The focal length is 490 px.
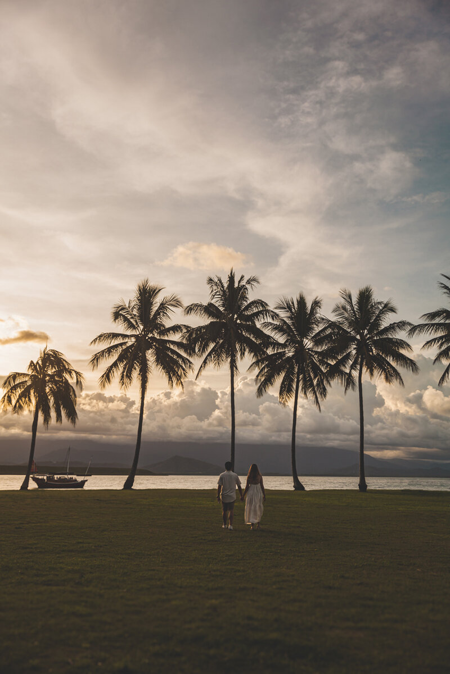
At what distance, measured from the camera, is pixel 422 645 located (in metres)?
5.44

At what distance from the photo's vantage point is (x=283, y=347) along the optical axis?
130ft

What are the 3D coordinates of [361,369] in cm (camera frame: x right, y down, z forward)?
(1058, 251, 3791)

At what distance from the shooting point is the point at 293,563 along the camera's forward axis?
9.84 meters

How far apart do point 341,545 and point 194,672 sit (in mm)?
8442

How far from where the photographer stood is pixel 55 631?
566cm

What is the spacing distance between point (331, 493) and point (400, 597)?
1077 inches

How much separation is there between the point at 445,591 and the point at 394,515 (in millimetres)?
13077

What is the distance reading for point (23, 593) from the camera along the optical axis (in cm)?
722

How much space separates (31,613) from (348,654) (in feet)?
13.0

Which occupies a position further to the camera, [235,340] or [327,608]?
[235,340]

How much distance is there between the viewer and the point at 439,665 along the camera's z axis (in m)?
4.93

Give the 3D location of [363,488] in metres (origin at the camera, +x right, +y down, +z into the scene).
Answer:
(10.38, 11.43, 36.72)

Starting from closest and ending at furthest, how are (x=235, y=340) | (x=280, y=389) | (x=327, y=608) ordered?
(x=327, y=608) → (x=235, y=340) → (x=280, y=389)

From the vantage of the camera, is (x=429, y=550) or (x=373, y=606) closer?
(x=373, y=606)

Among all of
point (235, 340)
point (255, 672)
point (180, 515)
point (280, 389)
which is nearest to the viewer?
point (255, 672)

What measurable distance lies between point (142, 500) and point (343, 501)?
10.7m

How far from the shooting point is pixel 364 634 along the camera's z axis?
18.9 ft

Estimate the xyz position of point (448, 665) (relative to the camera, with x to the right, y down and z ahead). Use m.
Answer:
(2.26, 3.32, 4.94)

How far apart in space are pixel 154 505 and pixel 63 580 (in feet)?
48.5

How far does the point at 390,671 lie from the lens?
4781 millimetres

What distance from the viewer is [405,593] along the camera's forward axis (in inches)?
303

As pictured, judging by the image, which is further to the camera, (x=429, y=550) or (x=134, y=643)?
(x=429, y=550)
